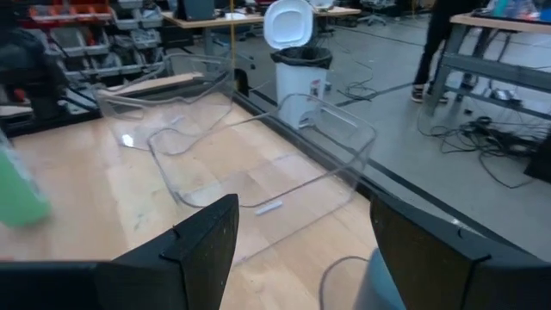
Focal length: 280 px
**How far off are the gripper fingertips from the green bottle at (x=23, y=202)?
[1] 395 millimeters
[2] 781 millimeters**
[1]

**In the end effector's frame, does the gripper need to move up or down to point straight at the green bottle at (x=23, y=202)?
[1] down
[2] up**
[1]

